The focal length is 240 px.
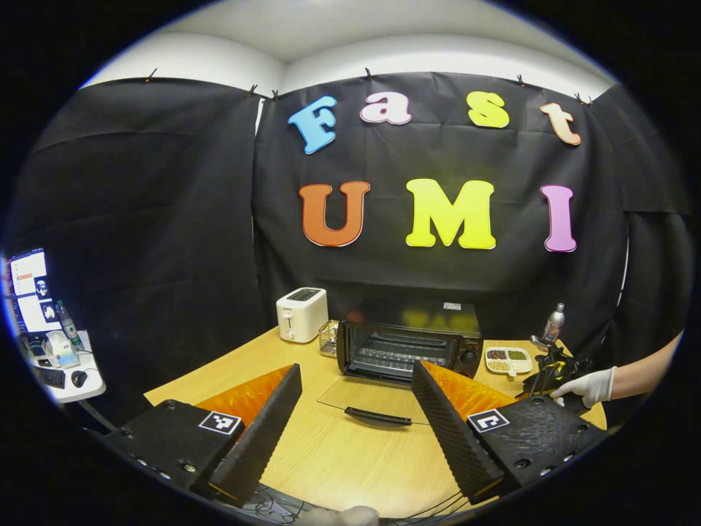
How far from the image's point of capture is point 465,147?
27.49 inches

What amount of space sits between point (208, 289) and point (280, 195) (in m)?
0.531

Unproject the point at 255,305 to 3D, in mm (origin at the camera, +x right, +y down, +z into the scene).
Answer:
(-432, 218, 985)

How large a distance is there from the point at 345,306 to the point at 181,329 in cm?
68.5

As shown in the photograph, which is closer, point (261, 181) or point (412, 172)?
point (412, 172)

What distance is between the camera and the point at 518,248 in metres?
0.671

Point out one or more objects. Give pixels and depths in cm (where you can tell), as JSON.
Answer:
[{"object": "white toaster", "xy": [302, 315], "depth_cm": 67.3}, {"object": "black electric oven", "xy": [408, 342], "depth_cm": 60.3}, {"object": "small wire basket", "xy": [328, 337]}]

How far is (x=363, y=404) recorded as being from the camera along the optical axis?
419 millimetres

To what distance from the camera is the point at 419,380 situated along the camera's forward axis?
0.123 meters

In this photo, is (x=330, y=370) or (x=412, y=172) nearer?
(x=330, y=370)

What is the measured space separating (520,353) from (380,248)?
2.064 feet

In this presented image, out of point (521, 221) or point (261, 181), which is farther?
point (261, 181)

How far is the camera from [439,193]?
758 mm

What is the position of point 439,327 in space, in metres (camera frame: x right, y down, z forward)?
(0.183, 0.150, 0.435)

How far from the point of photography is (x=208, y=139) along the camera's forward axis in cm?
69.7

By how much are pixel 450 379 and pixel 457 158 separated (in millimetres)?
868

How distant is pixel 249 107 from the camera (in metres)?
0.797
